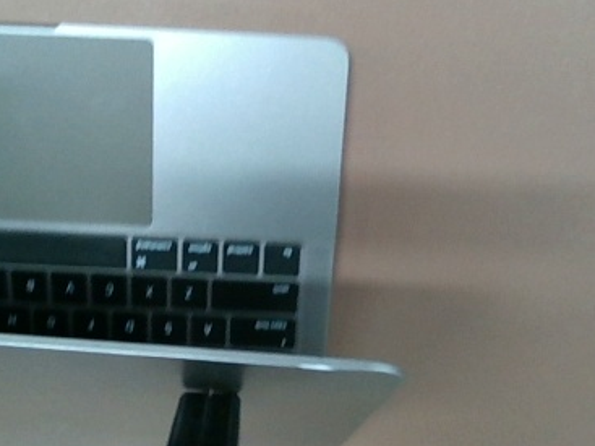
Please report the distance between the lens and pixel (503, 75). 11.2 inches
Please report the distance between the lens and pixel (501, 96). 11.3 inches
Please report the distance between the lens and pixel (106, 33). 10.4 inches
